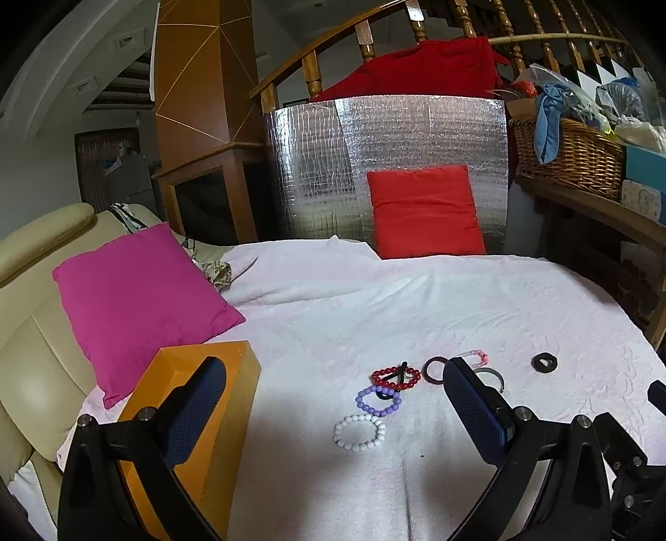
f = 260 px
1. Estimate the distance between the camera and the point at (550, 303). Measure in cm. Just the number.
42.3
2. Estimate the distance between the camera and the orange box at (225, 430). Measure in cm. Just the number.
24.8
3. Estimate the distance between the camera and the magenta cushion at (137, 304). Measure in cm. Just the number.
41.4
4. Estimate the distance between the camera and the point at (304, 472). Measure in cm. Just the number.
23.8
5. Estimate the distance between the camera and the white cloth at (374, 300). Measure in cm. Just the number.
55.9
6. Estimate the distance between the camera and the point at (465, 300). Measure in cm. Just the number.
49.8
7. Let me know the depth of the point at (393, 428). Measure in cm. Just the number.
28.2
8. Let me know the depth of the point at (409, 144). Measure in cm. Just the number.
85.8
